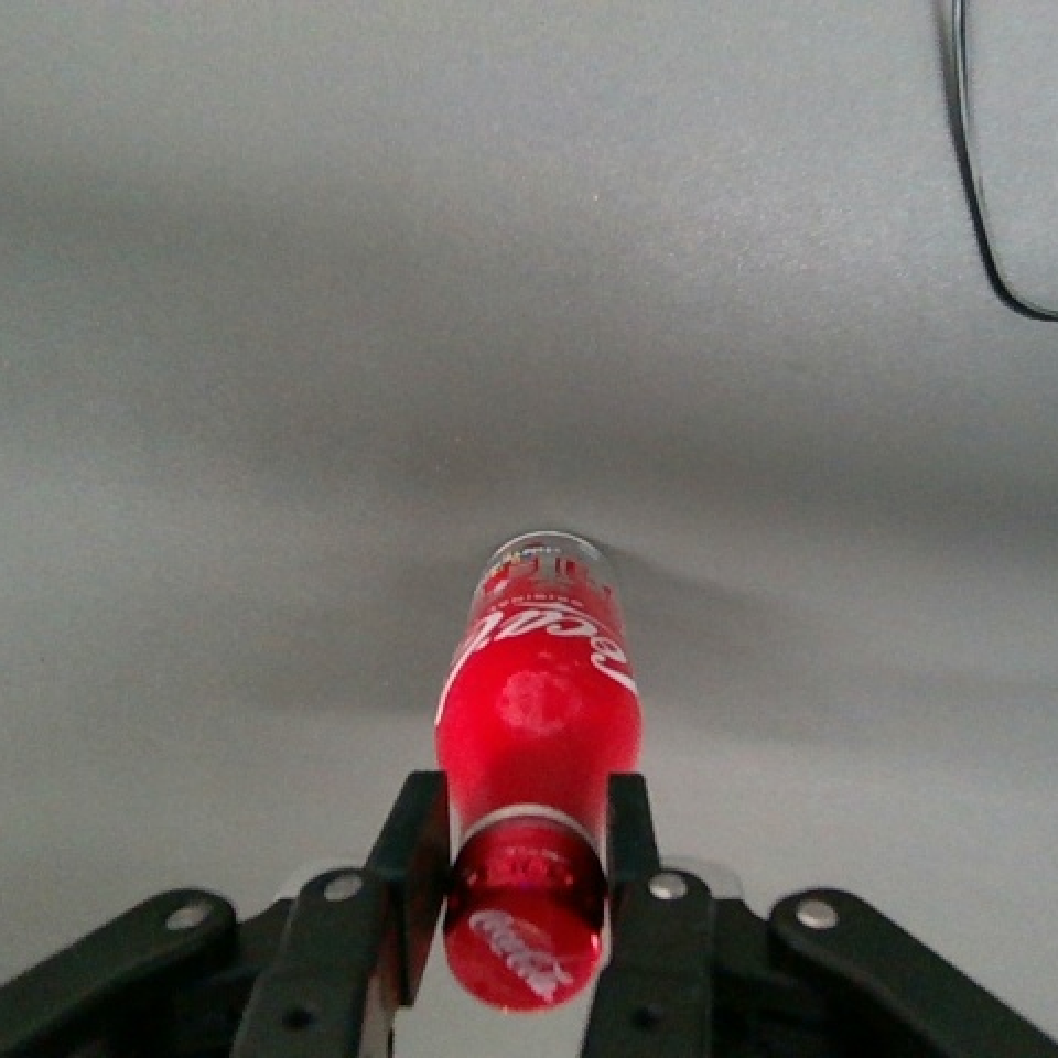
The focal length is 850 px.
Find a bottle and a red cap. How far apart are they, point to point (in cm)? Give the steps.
Bottle: at (538, 710), depth ~ 17.3 cm
Red cap: at (523, 924), depth ~ 13.1 cm
Gap across the image ~ 2.5 cm
Depth gap = 17.3 - 13.1 = 4.2 cm
Distance = sqrt(gap across the image**2 + depth gap**2) = sqrt(2.5**2 + 4.2**2) = 4.9 cm
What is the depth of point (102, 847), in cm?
33.7
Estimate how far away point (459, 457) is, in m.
0.306
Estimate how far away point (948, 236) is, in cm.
28.9
